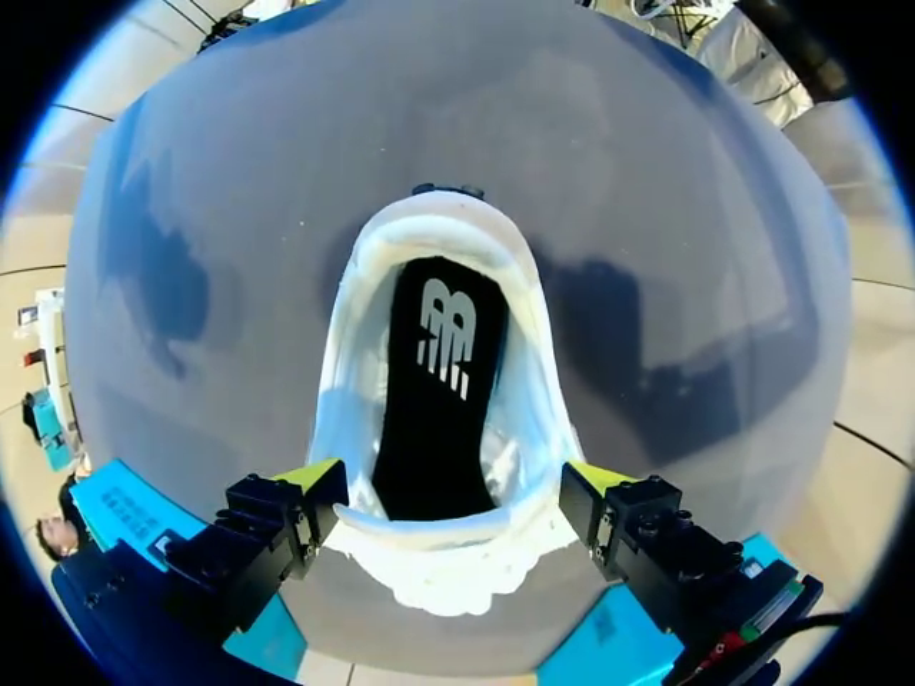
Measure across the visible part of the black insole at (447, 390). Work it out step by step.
Actual size ~ 5.4 cm
Edges: (387, 386), (491, 394)
Size in pixels = sqrt((491 - 387)**2 + (394 - 386)**2) = 104 px
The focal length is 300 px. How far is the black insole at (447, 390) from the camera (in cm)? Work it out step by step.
Depth = focal length * actual size / size in pixels = 300 * 5.4 / 104 = 15.6 cm
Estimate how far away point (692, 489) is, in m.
0.21
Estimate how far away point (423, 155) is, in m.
0.17
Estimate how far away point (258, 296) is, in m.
0.19
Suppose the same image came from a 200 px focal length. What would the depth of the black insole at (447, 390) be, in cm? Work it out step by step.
Depth = focal length * actual size / size in pixels = 200 * 5.4 / 104 = 10.4 cm
